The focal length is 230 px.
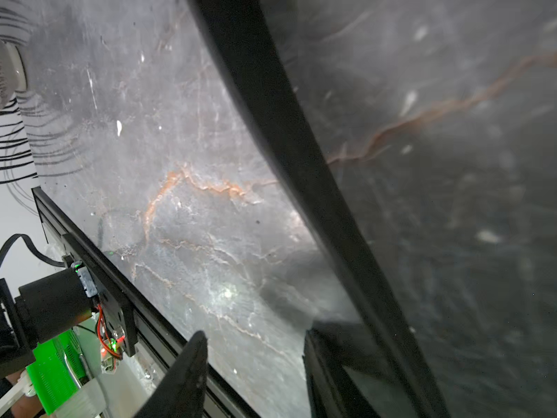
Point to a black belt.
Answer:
(291, 145)

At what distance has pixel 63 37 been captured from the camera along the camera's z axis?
0.494ft

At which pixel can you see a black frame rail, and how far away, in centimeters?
[89, 249], 23.7 centimeters

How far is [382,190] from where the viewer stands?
6.9 centimetres

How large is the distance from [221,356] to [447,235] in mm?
131

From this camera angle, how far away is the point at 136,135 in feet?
0.426

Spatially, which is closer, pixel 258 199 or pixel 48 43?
pixel 258 199

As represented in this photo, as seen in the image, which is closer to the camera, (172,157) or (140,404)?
(172,157)

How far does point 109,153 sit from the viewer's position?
0.517 ft

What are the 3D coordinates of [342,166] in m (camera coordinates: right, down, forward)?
(0.019, -0.012, 0.073)

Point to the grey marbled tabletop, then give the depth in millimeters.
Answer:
[165, 145], 114 millimeters

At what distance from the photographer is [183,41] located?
8.8cm

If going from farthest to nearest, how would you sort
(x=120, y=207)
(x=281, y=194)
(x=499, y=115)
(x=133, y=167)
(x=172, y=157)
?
1. (x=120, y=207)
2. (x=133, y=167)
3. (x=172, y=157)
4. (x=281, y=194)
5. (x=499, y=115)

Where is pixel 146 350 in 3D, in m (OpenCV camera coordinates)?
(-0.119, 0.118, 0.200)

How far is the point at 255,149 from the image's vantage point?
0.082m

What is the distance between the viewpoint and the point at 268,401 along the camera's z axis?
0.122 meters

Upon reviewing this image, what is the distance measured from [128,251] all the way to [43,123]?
19.1 cm

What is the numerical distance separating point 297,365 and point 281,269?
42mm

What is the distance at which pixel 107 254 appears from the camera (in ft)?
0.718

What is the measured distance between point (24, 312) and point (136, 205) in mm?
171
